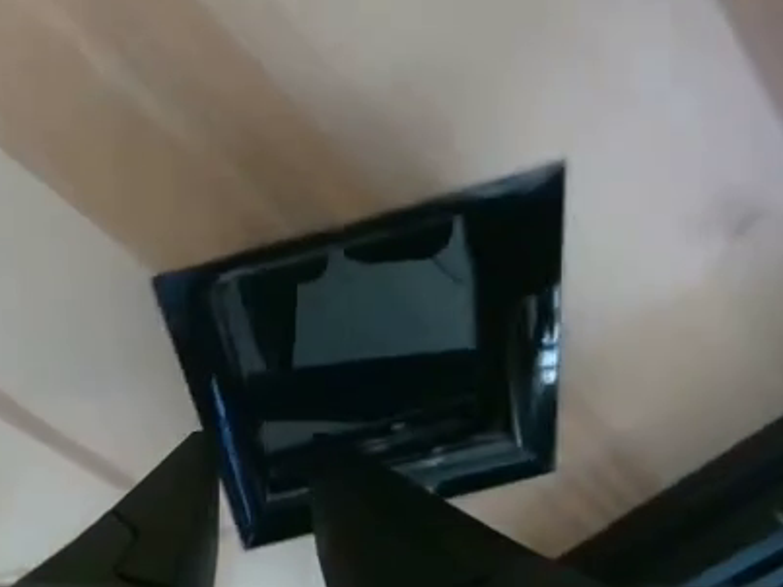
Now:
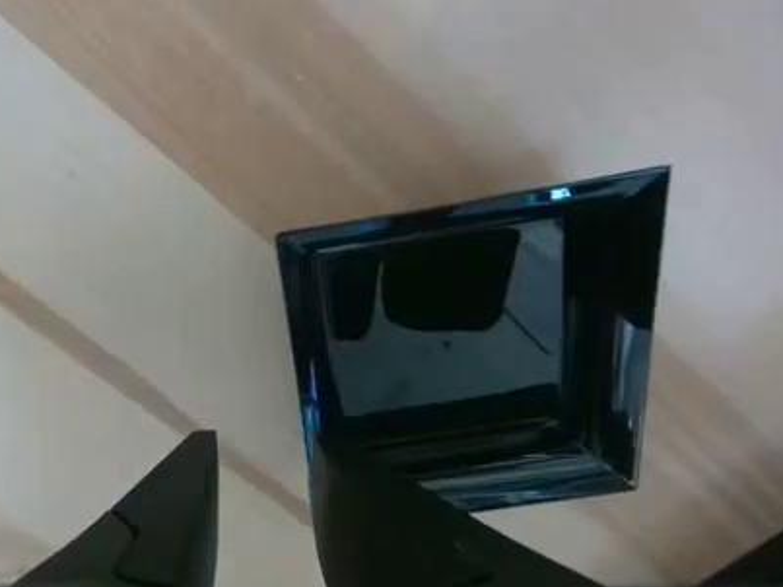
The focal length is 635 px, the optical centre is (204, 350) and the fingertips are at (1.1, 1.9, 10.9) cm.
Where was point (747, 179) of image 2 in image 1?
[630, 183]
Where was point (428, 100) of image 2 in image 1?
[311, 105]
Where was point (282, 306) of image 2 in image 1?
[164, 330]
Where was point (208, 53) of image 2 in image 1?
[54, 38]
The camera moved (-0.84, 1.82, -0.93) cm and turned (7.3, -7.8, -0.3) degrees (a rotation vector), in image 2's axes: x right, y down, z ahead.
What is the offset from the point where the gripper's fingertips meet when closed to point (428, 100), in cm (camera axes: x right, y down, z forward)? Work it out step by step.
Same point in image 1: (311, 105)
Lens distortion: small
Without the rotation = (311, 105) rotated by (-7.3, 7.8, 0.3) degrees = (397, 189)
Shift in y = 189 − 100 = 89 px
Pixels from centre = 189 − 350 = -161 px
Depth = (focal length × move down − pixels from centre × move ahead) / shift = (635 × 1.82 − (-161) × (-0.93)) / 89 = (1155.7 − 149.73) / 89 = 1005.97 / 89 = 11.3 cm
Right of the camera = (x − centre x) × depth / focal length = (428 − 204) × 11.3 / 635 = 4.0 cm
Down from the camera = (y − centre y) × depth / focal length = (100 − 350) × 11.3 / 635 = -4.4 cm
From the fingertips = (right, down, depth) − fingertips = (4.0, -4.4, 11.3) − (1.1, 1.9, 10.9) = (2.9, -6.3, 0.4) cm
If I closed now, would that point be between the fingertips? no
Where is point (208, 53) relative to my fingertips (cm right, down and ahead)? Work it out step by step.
Same point in image 1: (54, 38)
Lens distortion: small
Without the rotation = (54, 38) rotated by (-7.3, 7.8, 0.3) degrees = (150, 138)
Shift in y = 138 − 53 = 85 px
Pixels from centre = 138 − 350 = -212 px
Depth = (focal length × move down − pixels from centre × move ahead) / shift = (635 × 1.82 − (-212) × (-0.93)) / 85 = (1155.7 − 197.16) / 85 = 958.54 / 85 = 11.3 cm
Right of the camera = (x − centre x) × depth / focal length = (208 − 204) × 11.3 / 635 = 0.1 cm
Down from the camera = (y − centre y) × depth / focal length = (53 − 350) × 11.3 / 635 = -5.3 cm
From the fingertips = (right, down, depth) − fingertips = (0.1, -5.3, 11.3) − (1.1, 1.9, 10.9) = (-1.0, -7.2, 0.4) cm
If I closed now, would that point be between the fingertips? no
